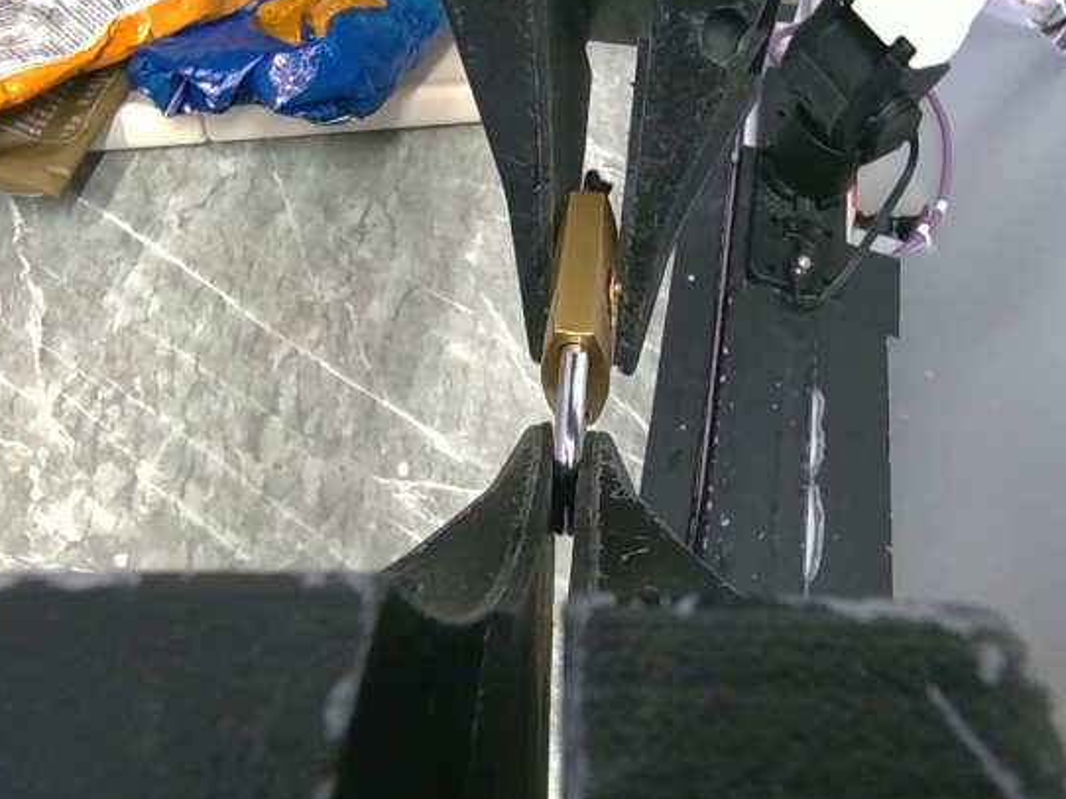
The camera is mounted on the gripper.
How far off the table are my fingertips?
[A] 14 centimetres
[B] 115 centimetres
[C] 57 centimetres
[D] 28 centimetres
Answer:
D
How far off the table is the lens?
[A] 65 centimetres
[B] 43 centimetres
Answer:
B
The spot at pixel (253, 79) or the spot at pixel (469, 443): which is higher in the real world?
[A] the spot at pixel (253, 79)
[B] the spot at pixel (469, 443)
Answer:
A
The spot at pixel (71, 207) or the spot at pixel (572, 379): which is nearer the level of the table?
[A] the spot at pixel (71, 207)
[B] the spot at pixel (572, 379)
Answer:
A
